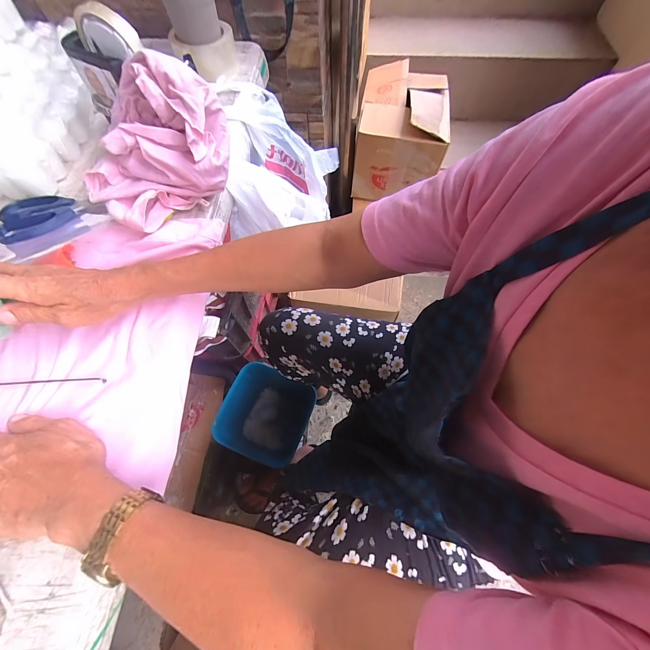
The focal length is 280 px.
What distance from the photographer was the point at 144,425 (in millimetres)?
272

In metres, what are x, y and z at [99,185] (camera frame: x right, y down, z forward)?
(-0.282, -0.174, 0.354)

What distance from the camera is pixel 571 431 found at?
0.139 metres

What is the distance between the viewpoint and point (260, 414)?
0.774 metres

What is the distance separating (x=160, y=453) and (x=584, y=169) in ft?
1.241

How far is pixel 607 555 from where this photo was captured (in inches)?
4.77

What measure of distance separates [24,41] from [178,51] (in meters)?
0.278

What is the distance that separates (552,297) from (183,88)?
41.1 centimetres

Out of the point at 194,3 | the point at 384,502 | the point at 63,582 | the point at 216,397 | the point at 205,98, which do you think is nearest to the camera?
the point at 63,582

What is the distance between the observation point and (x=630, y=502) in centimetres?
11.7

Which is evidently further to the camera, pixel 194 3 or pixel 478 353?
pixel 194 3

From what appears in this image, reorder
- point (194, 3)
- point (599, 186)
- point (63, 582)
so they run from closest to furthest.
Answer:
point (599, 186) < point (63, 582) < point (194, 3)

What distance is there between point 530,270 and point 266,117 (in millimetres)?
498

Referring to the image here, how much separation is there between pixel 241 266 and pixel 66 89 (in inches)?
17.11

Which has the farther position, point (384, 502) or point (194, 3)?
point (194, 3)

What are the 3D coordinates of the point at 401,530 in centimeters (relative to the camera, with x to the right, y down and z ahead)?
(9.4, 25.2, 34.7)

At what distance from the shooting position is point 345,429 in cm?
53.7

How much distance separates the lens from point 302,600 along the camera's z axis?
16.8 centimetres

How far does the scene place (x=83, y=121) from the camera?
1.440ft

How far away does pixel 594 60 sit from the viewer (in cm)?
108.4

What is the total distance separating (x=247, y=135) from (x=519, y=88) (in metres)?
1.192

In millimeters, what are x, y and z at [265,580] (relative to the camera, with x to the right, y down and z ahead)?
(-37, 158, 175)

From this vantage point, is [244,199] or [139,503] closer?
[139,503]
